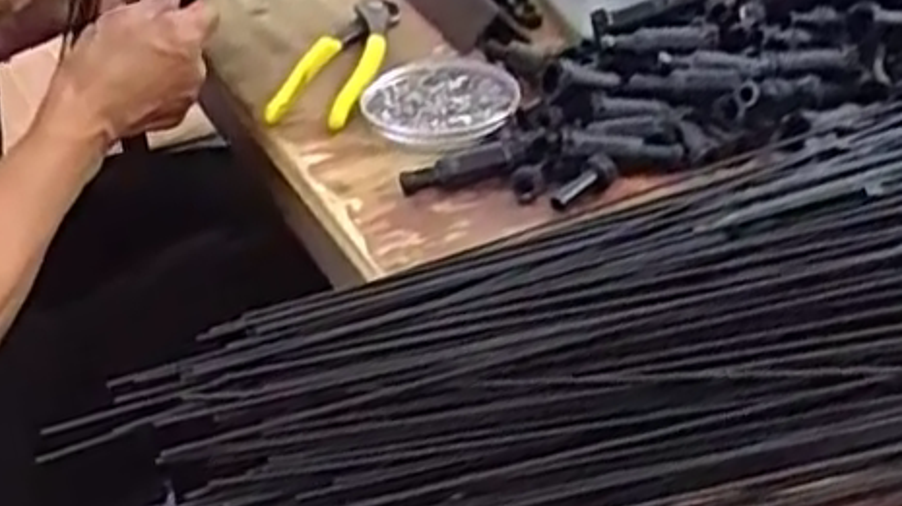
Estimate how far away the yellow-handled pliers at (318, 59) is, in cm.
74.0
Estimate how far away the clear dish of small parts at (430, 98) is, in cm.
69.4
